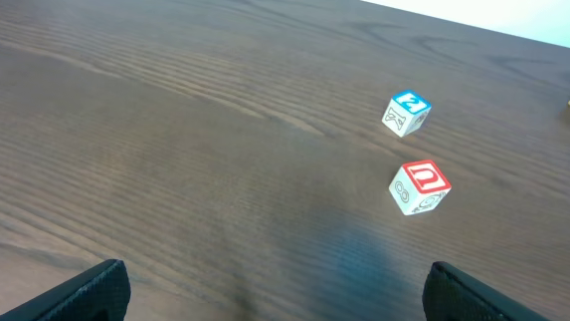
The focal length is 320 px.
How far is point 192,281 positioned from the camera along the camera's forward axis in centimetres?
20.9

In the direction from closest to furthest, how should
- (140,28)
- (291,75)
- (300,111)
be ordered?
(300,111)
(291,75)
(140,28)

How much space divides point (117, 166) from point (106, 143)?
32 millimetres

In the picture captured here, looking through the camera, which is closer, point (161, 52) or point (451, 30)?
point (161, 52)

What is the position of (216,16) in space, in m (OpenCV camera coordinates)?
(-0.097, -0.203, 0.454)

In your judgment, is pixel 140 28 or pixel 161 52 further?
pixel 140 28

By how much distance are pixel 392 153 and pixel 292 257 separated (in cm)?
14.9

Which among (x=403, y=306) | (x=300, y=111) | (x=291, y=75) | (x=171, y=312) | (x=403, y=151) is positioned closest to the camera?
(x=171, y=312)

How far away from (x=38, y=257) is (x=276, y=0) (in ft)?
1.521

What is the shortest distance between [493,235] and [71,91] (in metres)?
0.409

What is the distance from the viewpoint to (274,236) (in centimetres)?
23.9

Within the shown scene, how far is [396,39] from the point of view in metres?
0.469

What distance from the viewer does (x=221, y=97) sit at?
13.26 inches

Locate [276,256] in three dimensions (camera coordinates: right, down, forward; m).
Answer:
(-0.007, 0.068, 0.228)

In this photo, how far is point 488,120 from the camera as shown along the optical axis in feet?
1.204

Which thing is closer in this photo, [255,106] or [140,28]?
[255,106]

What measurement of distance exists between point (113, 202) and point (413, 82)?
0.352m

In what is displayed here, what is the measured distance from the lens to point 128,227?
229mm

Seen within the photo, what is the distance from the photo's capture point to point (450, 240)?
25.6 centimetres

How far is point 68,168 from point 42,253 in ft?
0.242

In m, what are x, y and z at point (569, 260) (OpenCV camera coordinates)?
(0.222, 0.078, 0.257)

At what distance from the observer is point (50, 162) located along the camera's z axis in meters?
0.257

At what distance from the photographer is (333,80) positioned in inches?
15.03
